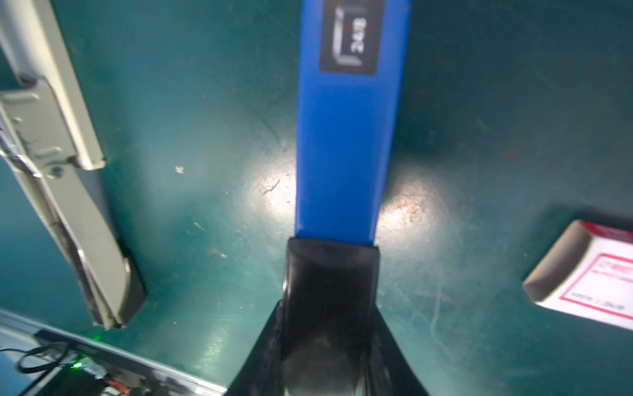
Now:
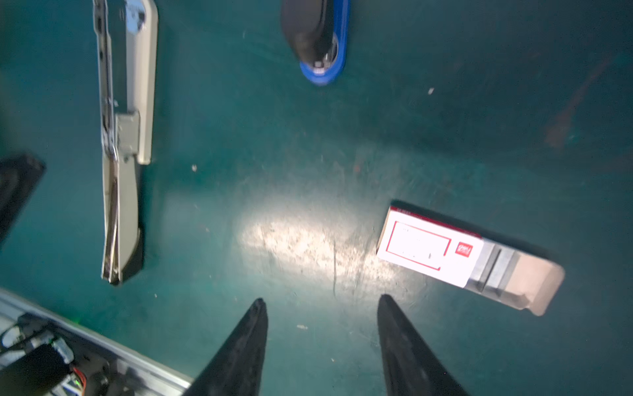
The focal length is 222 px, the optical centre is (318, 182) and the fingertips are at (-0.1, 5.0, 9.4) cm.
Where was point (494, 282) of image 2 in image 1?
out of view
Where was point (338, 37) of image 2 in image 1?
out of view
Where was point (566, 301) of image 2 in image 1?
out of view
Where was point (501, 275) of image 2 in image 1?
out of view
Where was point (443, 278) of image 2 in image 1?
out of view
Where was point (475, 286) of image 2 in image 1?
out of view
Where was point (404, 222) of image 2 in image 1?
[619, 255]
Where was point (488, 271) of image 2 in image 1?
out of view
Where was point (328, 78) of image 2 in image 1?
out of view
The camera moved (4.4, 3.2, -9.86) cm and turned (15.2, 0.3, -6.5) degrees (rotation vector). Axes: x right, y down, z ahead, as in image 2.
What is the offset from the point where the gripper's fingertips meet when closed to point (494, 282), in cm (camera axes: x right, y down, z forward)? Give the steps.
In image 1: out of view, so can't triangulate
Depth by eye ≈ 16.5 cm
Right of the camera ≈ 13.1 cm
Down from the camera ≈ 7.0 cm
Offset = (right, down, depth) - fingertips = (13.1, 7.0, 16.5) - (-0.1, 5.0, 9.4) = (13.2, 2.0, 7.1) cm
Is that point where the fingertips would close? no
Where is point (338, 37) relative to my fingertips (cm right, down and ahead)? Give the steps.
In image 1: out of view, so can't triangulate
Depth by eye ≈ 16.5 cm
Right of the camera ≈ 1.5 cm
Down from the camera ≈ -10.0 cm
Offset = (right, down, depth) - fingertips = (1.5, -10.0, 16.5) - (-0.1, 5.0, 9.4) = (1.6, -15.0, 7.1) cm
Is that point where the fingertips would close? no
